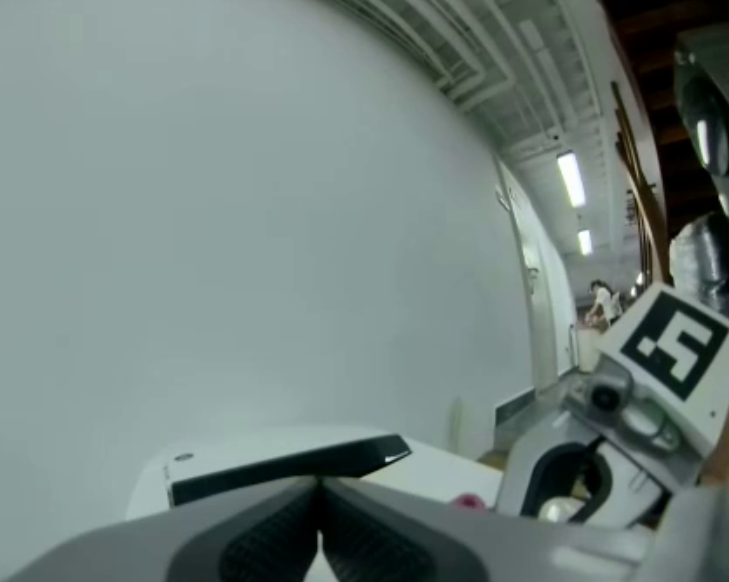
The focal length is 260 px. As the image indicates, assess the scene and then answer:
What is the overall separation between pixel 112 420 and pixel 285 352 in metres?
0.324

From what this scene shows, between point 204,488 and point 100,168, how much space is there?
54.6 centimetres

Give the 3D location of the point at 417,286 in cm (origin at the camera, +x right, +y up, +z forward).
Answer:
(16.9, 1.5, 85.7)

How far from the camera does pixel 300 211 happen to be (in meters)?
0.603

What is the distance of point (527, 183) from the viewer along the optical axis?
331.9 cm

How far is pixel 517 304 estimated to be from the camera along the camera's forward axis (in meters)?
1.679

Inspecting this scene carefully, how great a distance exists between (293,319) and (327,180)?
0.399m

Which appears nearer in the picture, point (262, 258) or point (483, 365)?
point (262, 258)

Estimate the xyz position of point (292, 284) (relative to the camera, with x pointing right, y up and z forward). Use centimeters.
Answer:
(-14.8, 1.5, 53.3)

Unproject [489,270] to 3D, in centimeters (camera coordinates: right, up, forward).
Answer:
(65.7, 11.9, 139.1)

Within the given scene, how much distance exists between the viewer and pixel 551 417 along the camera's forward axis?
5.99 inches

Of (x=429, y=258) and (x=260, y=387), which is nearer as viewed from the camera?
(x=260, y=387)

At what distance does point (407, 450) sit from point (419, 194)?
0.937 meters

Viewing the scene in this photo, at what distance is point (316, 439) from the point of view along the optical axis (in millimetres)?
304

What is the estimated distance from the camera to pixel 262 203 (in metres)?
0.535

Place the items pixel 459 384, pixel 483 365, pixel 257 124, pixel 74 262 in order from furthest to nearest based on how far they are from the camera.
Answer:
pixel 483 365
pixel 459 384
pixel 257 124
pixel 74 262

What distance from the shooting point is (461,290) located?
42.73 inches

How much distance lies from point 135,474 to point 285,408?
0.287 metres

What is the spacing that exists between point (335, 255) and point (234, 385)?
15.09 inches

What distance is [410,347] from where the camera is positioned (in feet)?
2.493

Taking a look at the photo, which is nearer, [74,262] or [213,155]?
[74,262]

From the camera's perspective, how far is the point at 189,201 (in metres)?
0.425

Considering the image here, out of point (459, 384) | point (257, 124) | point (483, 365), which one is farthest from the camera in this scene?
point (483, 365)
